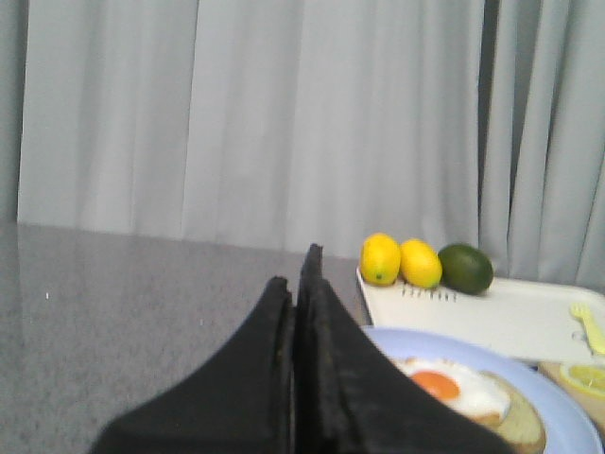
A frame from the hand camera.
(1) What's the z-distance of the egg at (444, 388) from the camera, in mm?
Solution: Approx. 359mm.
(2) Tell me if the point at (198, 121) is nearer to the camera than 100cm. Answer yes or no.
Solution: Yes.
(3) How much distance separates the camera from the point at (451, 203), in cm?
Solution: Approx. 79.8cm.
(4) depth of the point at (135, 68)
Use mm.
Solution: Approx. 764mm.
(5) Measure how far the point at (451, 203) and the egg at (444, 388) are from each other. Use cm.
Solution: Approx. 48.5cm.
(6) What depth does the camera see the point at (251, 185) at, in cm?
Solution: Approx. 80.6cm.
